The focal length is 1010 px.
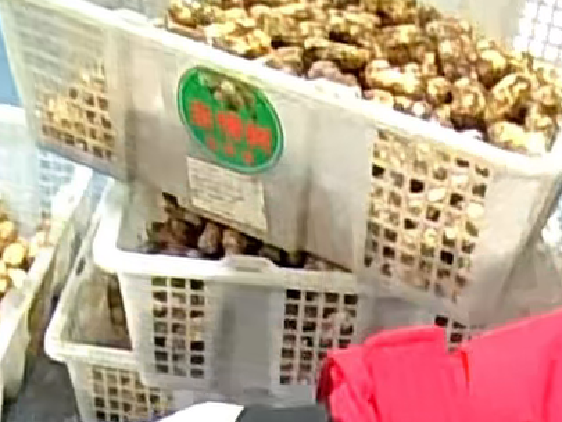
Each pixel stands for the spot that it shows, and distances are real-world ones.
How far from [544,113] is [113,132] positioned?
340mm

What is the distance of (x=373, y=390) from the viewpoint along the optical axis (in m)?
0.441

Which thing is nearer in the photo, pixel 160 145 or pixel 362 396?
pixel 362 396

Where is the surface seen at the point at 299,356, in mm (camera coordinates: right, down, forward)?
(15, 117, 819)

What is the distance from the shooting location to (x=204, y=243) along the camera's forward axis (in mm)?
836

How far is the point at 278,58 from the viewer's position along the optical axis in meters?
0.811

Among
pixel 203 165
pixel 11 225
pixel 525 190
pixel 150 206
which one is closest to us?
pixel 525 190

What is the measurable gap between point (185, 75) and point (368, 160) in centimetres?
14.0

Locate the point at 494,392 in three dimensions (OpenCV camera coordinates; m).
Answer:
(0.093, 0.079, 0.434)

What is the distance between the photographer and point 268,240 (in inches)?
30.94

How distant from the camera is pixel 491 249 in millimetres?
663

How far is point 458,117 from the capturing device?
760 millimetres

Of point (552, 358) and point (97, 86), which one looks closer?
point (552, 358)

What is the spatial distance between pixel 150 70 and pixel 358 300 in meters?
0.231

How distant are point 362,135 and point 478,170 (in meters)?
0.081

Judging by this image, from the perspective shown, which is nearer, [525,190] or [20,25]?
[525,190]

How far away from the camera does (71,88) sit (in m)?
0.794

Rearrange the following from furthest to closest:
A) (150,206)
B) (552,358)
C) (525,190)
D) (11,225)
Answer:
(11,225)
(150,206)
(525,190)
(552,358)

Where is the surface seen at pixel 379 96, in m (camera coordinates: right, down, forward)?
(0.078, -0.091, 0.795)

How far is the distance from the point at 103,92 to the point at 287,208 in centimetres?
17.0

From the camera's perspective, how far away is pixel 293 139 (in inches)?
27.18

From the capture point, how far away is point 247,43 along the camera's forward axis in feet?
2.688

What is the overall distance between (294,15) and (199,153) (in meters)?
0.208
